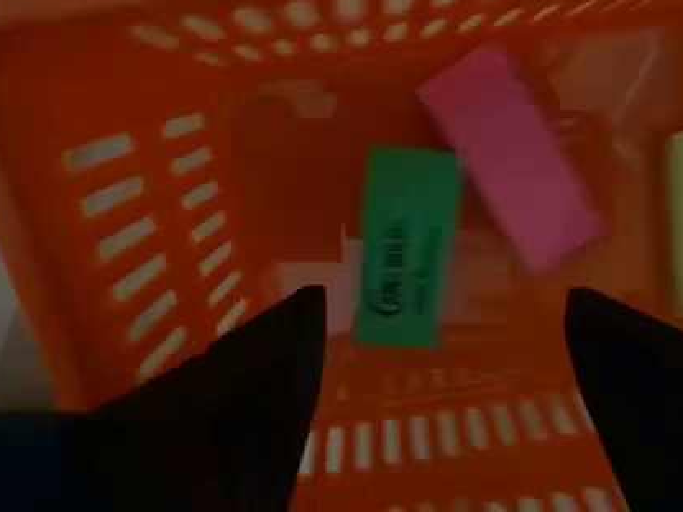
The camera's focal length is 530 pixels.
Is the pink eraser located at (476, 99) more or less of a hazard to an arm working on the left side of the view than to one on the right? -> Less
Does the pink eraser located at (476, 99) fall inside the left half of the frame? -> No
